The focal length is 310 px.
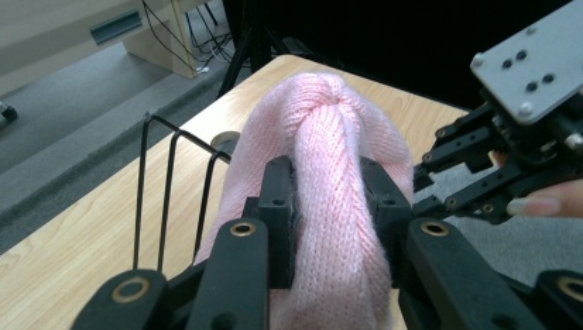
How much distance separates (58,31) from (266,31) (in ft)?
2.498

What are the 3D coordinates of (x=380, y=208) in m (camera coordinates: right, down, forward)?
(0.023, 0.011, 0.078)

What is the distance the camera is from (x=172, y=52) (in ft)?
4.821

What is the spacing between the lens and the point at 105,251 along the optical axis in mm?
322

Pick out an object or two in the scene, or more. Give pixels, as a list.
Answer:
- pink hat (329, 114)

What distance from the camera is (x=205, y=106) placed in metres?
1.450

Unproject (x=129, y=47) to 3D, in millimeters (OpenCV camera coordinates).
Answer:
(-938, -681, 1751)

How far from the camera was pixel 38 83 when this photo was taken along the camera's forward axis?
1.596 meters

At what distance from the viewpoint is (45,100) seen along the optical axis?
1.493 metres

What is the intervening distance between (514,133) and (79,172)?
1375 millimetres

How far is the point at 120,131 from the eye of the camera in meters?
1.327

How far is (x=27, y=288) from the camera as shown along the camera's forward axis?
0.975ft

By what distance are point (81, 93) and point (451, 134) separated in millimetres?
1784

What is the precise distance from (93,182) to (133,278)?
129.8 cm

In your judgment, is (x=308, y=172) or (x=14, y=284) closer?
(x=308, y=172)

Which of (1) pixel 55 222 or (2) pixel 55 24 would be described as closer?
(1) pixel 55 222

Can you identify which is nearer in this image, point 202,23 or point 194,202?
point 194,202

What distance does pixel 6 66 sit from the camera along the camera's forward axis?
97.8cm
